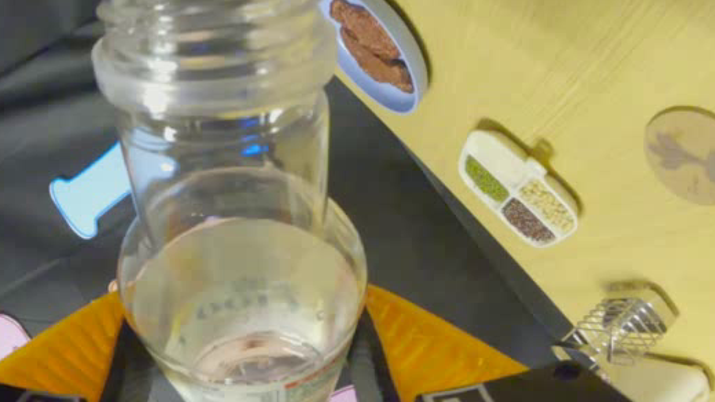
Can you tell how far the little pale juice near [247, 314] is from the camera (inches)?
4.1 in
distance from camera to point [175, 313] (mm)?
102 mm
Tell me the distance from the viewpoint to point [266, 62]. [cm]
7.4 cm
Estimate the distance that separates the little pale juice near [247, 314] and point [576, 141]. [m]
0.341 m
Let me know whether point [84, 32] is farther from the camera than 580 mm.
Yes
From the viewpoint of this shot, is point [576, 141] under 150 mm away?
No
